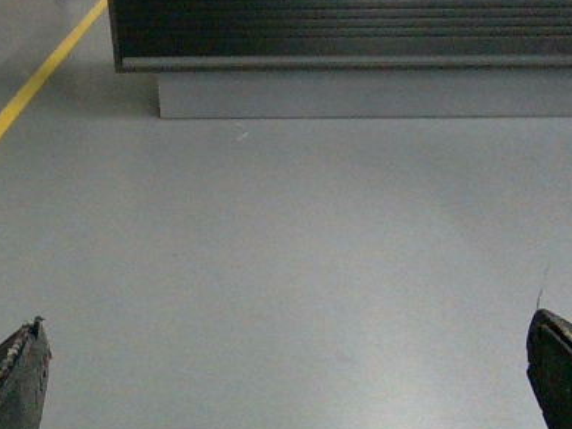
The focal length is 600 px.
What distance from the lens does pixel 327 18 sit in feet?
4.50

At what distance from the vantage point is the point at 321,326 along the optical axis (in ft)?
2.99

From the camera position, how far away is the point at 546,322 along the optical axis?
0.10m

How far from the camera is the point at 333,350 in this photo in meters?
0.87

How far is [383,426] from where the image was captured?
76.6 cm

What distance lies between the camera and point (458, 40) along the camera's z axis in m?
1.43

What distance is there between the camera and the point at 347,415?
30.59 inches

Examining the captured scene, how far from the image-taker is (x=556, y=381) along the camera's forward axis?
0.10 m

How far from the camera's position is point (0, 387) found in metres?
0.08
